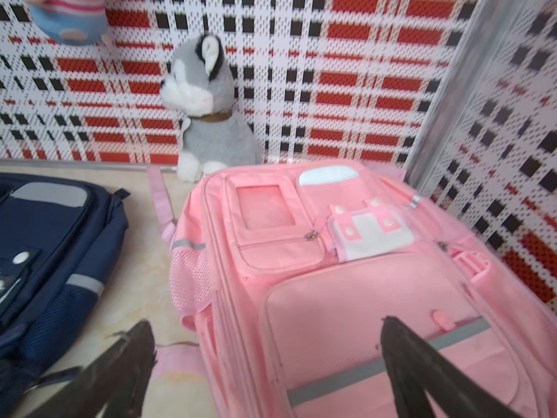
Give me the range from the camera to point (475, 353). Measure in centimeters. 22.0 cm
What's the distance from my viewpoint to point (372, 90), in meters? 0.449 m
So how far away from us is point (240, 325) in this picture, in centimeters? 21.5 cm
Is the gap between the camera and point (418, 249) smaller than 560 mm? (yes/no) yes
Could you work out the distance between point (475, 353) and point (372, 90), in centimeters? 39.7 cm
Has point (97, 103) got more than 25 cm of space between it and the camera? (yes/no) yes
